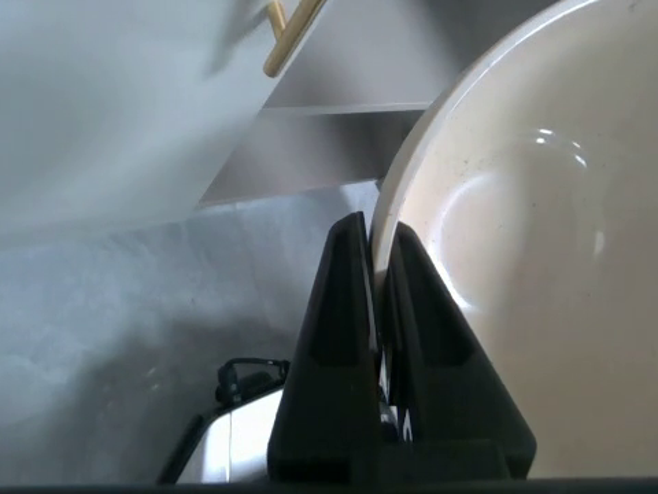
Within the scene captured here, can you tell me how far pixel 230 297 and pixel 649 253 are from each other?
0.713 metres

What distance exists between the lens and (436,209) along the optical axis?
0.146 m

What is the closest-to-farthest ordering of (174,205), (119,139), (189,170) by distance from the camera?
(119,139), (189,170), (174,205)

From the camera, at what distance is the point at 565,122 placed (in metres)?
0.147

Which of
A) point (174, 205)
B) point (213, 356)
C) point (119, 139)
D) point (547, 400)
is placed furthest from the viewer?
point (213, 356)

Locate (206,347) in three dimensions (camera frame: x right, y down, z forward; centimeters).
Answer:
(-21.0, 17.2, 76.5)

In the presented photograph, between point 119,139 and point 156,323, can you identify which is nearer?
point 119,139

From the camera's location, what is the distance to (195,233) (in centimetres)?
78.9

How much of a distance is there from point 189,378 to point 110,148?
0.475 metres

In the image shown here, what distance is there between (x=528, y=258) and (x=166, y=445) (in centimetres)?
71.0

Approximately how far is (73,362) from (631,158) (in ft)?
2.419

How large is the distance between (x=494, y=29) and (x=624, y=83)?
0.553 meters

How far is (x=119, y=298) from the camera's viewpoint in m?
0.712

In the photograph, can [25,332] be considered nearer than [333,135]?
Yes

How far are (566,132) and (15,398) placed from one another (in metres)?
0.749

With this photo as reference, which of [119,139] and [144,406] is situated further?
[144,406]

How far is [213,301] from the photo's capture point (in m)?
0.783

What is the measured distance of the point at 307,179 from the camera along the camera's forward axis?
78.8 cm

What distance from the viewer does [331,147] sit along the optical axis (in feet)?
2.699

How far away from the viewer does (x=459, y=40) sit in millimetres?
624

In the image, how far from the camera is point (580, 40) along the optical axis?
0.123 metres

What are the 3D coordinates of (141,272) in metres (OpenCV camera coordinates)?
(-0.307, 0.041, 0.735)

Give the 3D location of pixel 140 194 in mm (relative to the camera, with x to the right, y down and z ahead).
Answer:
(-218, -61, 519)
